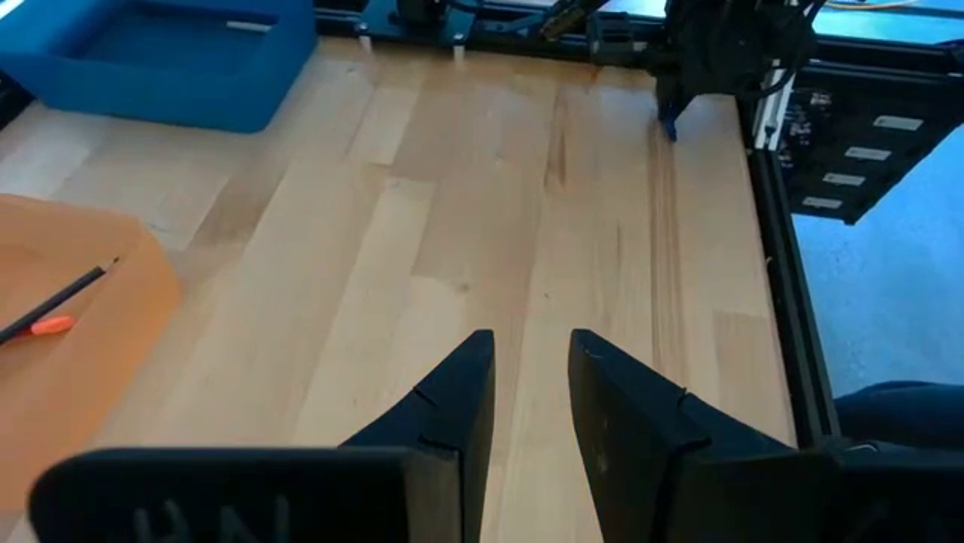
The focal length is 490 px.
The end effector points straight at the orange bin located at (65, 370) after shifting 26 cm left and 10 cm down.
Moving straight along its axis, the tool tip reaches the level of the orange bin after 15 cm.
